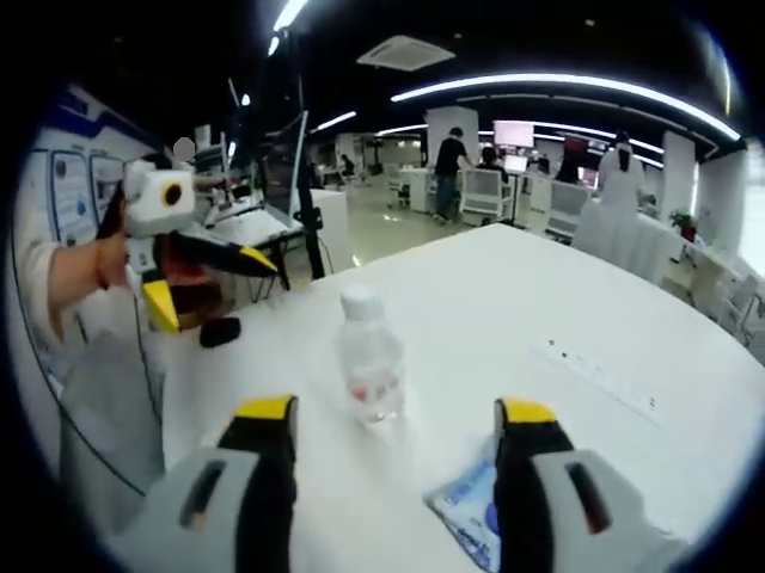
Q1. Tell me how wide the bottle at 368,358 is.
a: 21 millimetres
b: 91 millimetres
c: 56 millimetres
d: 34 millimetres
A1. c

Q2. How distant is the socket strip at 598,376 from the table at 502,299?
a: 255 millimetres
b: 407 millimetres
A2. a

